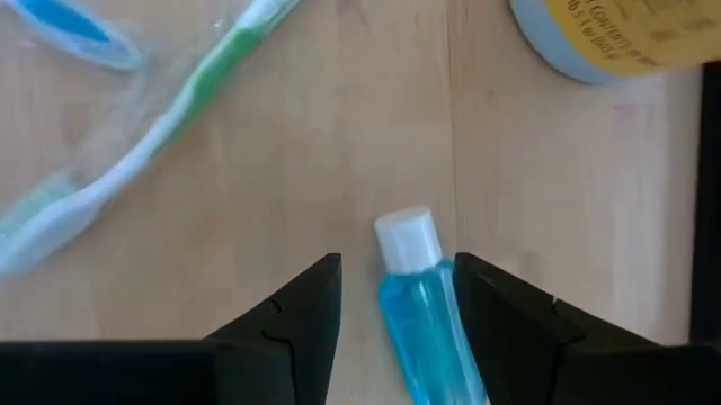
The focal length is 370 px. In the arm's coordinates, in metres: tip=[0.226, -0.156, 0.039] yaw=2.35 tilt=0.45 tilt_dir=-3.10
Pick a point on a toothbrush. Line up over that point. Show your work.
Toothbrush: at (56, 213)
Where the gripper would land: (355, 245)
Error right in the picture ≈ -0.100 m
Error up in the picture ≈ 0.016 m
Picture right, in the arm's axes = (cos(yaw), sin(yaw)) = (cos(2.35), sin(2.35)) = (-0.703, 0.711)
Picture up, in the arm's axes = (-sin(yaw), cos(yaw)) = (-0.711, -0.703)
Move = error right × picture right + error up × picture up = -0.100 × (-0.703, 0.711) + 0.016 × (-0.711, -0.703) = (0.059, -0.082) m
New position = tip + move = (0.226, -0.156) + (0.059, -0.082) = (0.285, -0.238) m
Length of the move = √(0.059² + (-0.082)²) = 0.101 m
Lined up before moving (within 0.02 m)? 0.101 ≥ 0.02, so no
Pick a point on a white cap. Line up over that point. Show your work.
White cap: at (407, 235)
Where the gripper would land: (355, 245)
Error right in the picture ≈ 0.016 m
Error up in the picture ≈ 0.006 m
Picture right, in the arm's axes = (cos(yaw), sin(yaw)) = (cos(2.35), sin(2.35)) = (-0.703, 0.711)
Picture up, in the arm's axes = (-sin(yaw), cos(yaw)) = (-0.711, -0.703)
Move = error right × picture right + error up × picture up = 0.016 × (-0.703, 0.711) + 0.006 × (-0.711, -0.703) = (-0.016, 0.007) m
New position = tip + move = (0.226, -0.156) + (-0.016, 0.007) = (0.210, -0.149) m
Length of the move = √((-0.016)² + 0.007²) = 0.017 m
Lined up before moving (within 0.02 m)? 0.017 < 0.02, so yes
